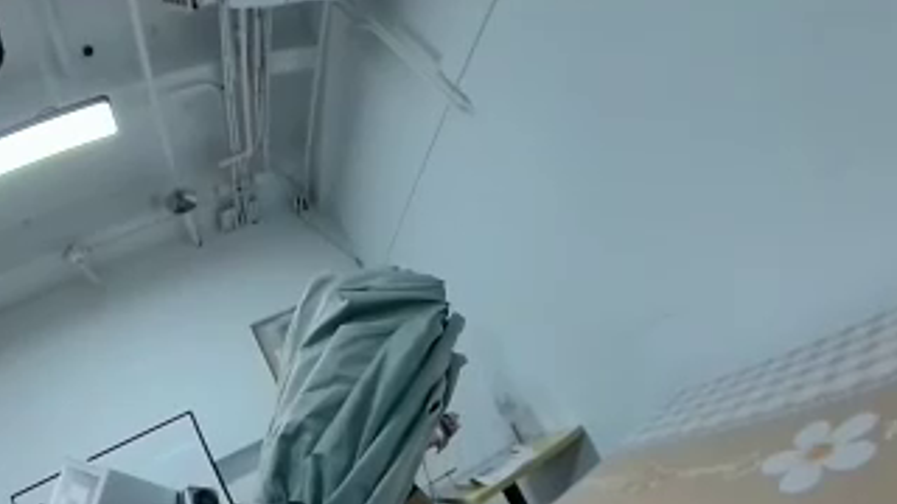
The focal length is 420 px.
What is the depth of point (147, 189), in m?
1.89
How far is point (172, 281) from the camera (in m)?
2.21
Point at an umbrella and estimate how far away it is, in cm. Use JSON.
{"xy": [365, 390], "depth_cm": 16.3}
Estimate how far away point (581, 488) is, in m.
0.90
